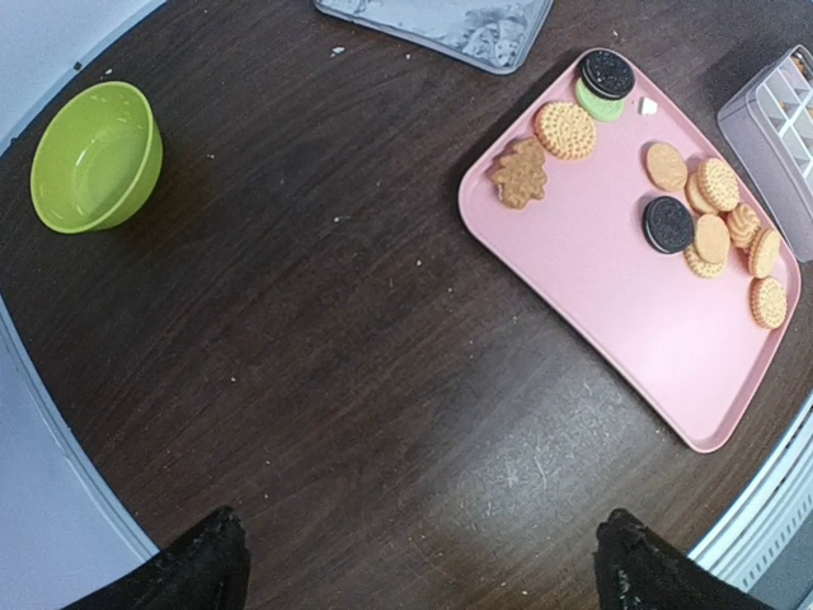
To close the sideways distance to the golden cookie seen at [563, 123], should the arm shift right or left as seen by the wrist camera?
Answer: right
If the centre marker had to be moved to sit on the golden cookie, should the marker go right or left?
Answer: right
